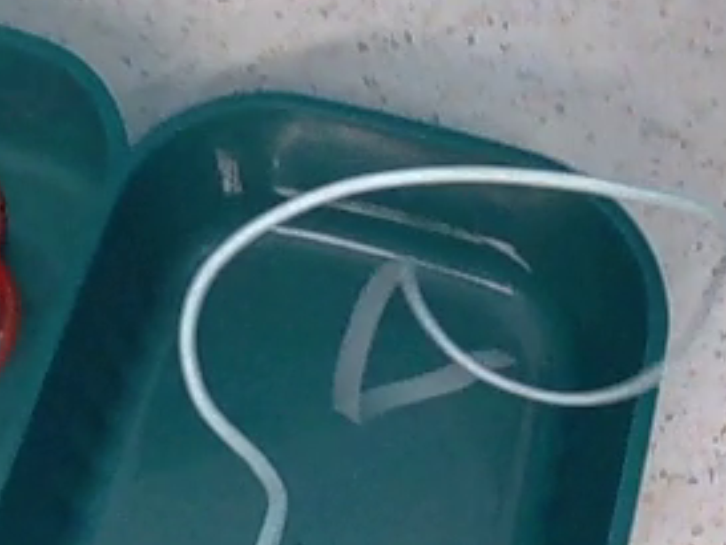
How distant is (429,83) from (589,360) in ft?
0.419

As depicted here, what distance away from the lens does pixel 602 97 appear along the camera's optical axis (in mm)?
399

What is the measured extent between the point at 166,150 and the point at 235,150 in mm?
25

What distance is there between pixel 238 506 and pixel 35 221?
0.128 m

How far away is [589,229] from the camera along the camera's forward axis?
1.030 feet

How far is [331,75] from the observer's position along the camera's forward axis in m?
0.400

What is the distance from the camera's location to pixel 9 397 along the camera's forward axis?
339 mm

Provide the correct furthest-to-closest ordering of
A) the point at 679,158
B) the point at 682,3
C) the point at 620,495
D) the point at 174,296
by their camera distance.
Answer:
the point at 682,3 > the point at 679,158 > the point at 174,296 > the point at 620,495

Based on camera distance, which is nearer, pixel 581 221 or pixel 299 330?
pixel 581 221

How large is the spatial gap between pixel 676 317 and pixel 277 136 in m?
0.149

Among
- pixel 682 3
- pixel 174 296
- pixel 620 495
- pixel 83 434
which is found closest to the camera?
pixel 620 495

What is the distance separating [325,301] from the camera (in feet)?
1.165

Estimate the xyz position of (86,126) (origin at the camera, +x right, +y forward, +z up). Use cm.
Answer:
(-9.1, 33.9, 4.7)

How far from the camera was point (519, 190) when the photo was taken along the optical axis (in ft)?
1.044

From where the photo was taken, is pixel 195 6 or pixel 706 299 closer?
pixel 706 299

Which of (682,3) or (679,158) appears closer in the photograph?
(679,158)

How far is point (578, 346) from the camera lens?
0.339 m

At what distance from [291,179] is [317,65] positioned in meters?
0.077

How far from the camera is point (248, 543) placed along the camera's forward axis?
0.322 meters

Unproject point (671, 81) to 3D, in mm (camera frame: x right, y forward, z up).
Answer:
(112, 402, 69)

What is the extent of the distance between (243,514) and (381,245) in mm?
102

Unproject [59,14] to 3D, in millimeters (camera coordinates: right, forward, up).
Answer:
(-119, 409, 100)

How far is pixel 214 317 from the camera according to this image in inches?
13.83
